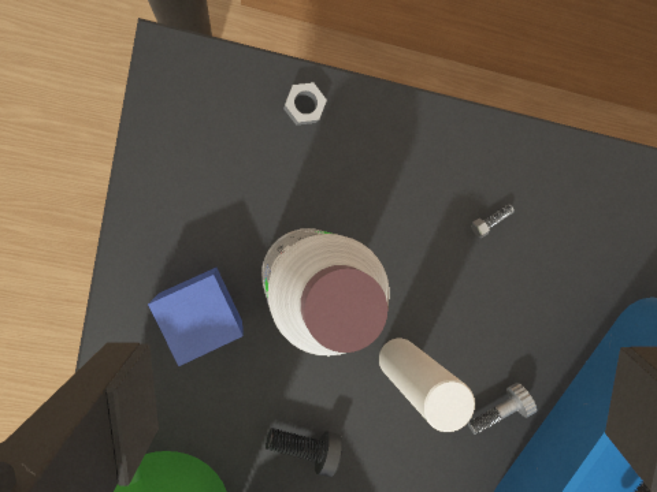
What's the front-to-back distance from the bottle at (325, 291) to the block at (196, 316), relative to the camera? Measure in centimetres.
Approx. 6.6 cm

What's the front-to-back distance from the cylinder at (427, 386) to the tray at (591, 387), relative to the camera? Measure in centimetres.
Approx. 7.6 cm

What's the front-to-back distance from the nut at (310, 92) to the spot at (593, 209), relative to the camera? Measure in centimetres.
Approx. 4.2 cm

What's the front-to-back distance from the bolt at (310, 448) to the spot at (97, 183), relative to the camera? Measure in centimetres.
Approx. 83.8 cm

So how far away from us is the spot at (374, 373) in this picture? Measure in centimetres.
Approx. 29.9 cm

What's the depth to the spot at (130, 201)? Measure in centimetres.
Approx. 27.0 cm

